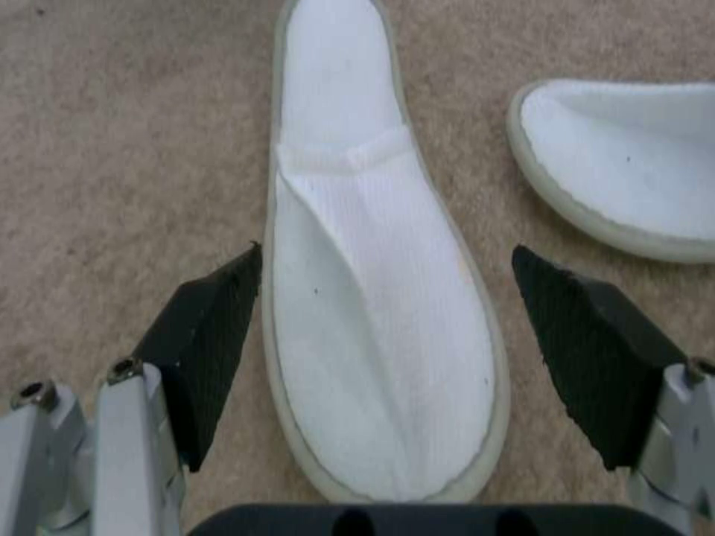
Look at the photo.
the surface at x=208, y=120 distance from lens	251 millimetres.
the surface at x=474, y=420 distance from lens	137 millimetres.
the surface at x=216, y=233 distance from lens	212 millimetres.
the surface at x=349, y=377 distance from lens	148 millimetres.
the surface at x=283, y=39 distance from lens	236 millimetres.
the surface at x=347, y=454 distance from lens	138 millimetres.
